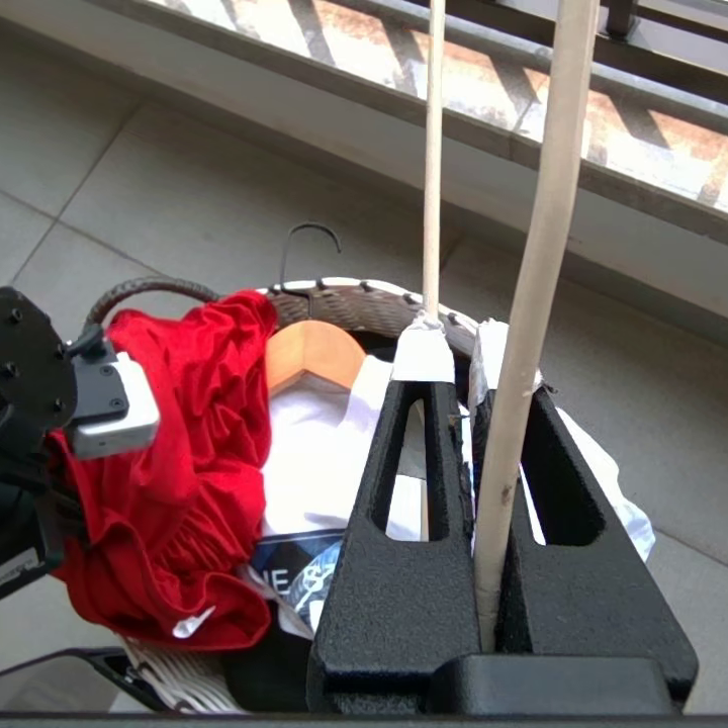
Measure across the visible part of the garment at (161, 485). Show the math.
Physical size ≈ 21.1 cm
Edge pixels: (158, 642), (166, 319)
Apparent size = sqrt((166 - 158)^2 + (642 - 319)^2) = 323 px
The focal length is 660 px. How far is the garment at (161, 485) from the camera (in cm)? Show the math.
Depth = focal length * physical size / apparent size = 660 * 21.1 / 323 = 43.1 cm
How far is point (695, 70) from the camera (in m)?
0.53
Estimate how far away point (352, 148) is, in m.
0.81
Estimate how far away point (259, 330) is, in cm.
51.4
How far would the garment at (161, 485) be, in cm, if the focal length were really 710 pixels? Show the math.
Depth = focal length * physical size / apparent size = 710 * 21.1 / 323 = 46.4 cm
